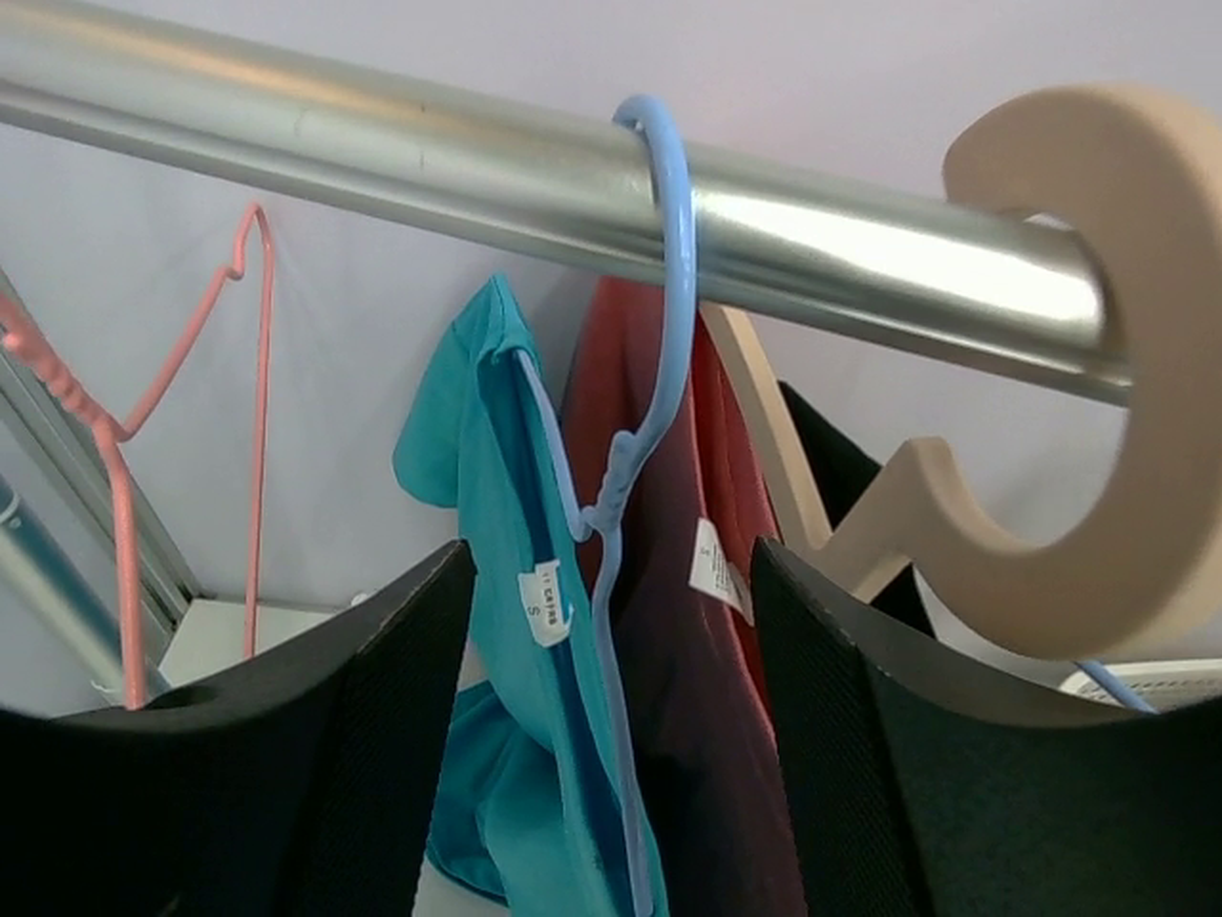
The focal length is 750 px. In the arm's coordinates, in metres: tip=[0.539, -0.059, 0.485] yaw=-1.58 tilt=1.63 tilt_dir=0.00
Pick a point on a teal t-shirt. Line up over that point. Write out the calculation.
Teal t-shirt: pixel (527, 830)
Where the gripper would land: (611, 543)
Offset right in the image ≈ -0.022 m
Offset up in the image ≈ 0.043 m, after correcting for the viewing angle (in raw pixels, the point is below the landing spot)
Image right, in the arm's axes = (cos(yaw), sin(yaw)) = (cos(-1.58), sin(-1.58)) = (-0.009, -1.000)
Image up, in the arm's axes = (-sin(yaw), cos(yaw)) = (1.000, -0.009)
Move = offset right * image right + offset up * image up = -0.022 * (-0.009, -1.000) + 0.043 * (1.000, -0.009) = (0.043, 0.022) m
Goal = tip + move = (0.539, -0.059) + (0.043, 0.022) = (0.582, -0.037) m
Length of the move = sqrt(0.043^2 + 0.022^2) = 0.048 m
Lined up to begin with (within 0.02 m)? 0.048 >= 0.02, so no
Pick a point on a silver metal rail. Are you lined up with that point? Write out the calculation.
Silver metal rail: pixel (919, 276)
Where the gripper would land: (611, 543)
Offset right in the image ≈ 0.033 m
Offset up in the image ≈ -0.010 m, after correcting for the viewing angle (in raw pixels, the point is above the landing spot)
Image right, in the arm's axes = (cos(yaw), sin(yaw)) = (cos(-1.58), sin(-1.58)) = (-0.009, -1.000)
Image up, in the arm's axes = (-sin(yaw), cos(yaw)) = (1.000, -0.009)
Move = offset right * image right + offset up * image up = 0.033 * (-0.009, -1.000) + (-0.010) * (1.000, -0.009) = (-0.010, -0.033) m
Goal = tip + move = (0.539, -0.059) + (-0.010, -0.033) = (0.529, -0.092) m
Length of the move = sqrt((-0.010)^2 + (-0.033)^2) = 0.034 m
Lined up (within 0.02 m)? 0.034 >= 0.02, so no
